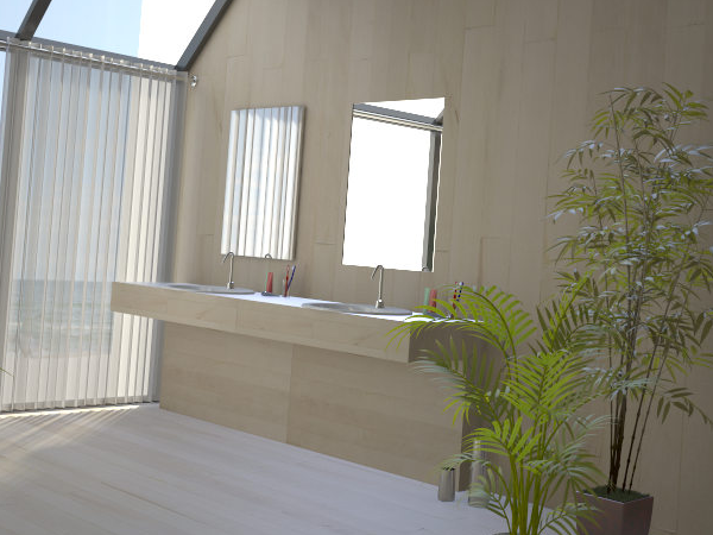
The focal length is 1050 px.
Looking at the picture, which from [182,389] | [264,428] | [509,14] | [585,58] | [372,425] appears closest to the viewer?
[585,58]

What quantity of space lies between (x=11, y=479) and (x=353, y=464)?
1639 mm

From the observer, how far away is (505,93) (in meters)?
4.89

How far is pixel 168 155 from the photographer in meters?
6.56

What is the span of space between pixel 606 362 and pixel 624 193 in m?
1.02

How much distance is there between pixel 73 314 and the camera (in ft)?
20.4

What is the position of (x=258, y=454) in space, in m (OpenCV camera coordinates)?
(-0.49, 0.94, 5.38)

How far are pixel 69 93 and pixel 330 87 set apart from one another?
1.55 m

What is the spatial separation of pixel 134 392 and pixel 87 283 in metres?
0.75

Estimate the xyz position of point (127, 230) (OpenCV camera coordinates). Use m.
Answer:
(-1.39, -0.23, 6.40)

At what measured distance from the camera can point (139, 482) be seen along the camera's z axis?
4.64 metres

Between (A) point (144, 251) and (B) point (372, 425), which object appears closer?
(B) point (372, 425)

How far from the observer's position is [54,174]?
6.02 metres

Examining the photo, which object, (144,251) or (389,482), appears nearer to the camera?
(389,482)

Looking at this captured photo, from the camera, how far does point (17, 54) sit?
5.82 meters

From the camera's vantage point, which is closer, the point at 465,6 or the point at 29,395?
the point at 465,6

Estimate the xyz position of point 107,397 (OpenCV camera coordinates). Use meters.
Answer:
(-1.51, 0.78, 6.45)

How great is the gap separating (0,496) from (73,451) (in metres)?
0.92

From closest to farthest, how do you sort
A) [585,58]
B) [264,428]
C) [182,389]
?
[585,58] < [264,428] < [182,389]

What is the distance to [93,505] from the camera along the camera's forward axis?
421 centimetres

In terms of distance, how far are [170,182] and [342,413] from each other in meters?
2.08

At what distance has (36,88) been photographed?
19.4ft

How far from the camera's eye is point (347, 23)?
5677 mm
